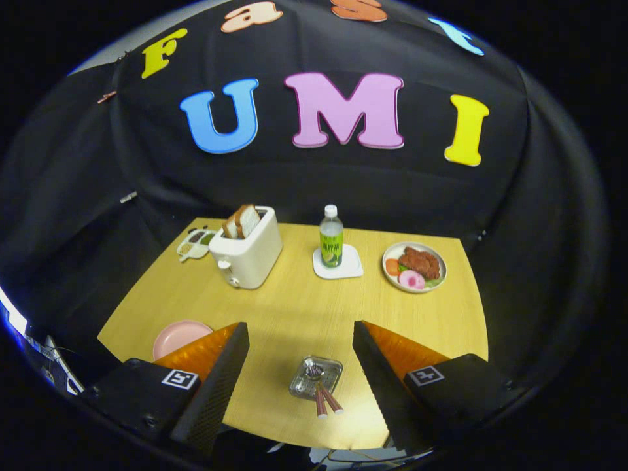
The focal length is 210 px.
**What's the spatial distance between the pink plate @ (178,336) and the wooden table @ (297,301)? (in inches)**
Approximately 13.6 in.

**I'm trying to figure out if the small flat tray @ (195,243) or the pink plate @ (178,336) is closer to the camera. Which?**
It's the pink plate.

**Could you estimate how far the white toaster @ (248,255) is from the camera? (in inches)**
19.5 in.

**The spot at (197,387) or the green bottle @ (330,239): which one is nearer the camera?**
That's the spot at (197,387).

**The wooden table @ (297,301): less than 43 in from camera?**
Yes.

